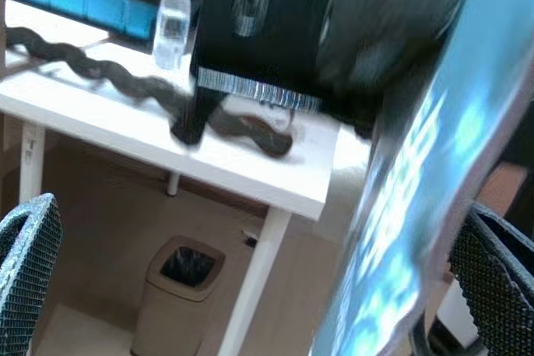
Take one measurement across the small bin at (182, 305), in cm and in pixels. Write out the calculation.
Real size ≈ 16.7 cm
Opposite edges: (143, 295), (209, 313)
Size in the image = sqrt((209 - 143)^2 + (313 - 295)^2) = 68 px
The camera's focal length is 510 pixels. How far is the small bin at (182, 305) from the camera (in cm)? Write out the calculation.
Depth = focal length * real size / size in the image = 510 * 16.7 / 68 = 125.2 cm
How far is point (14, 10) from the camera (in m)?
1.18
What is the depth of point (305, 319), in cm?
167.9
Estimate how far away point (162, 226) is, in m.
1.90
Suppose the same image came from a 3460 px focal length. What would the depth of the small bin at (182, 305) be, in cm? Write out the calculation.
Depth = focal length * real size / size in the image = 3460 * 16.7 / 68 = 849.7 cm
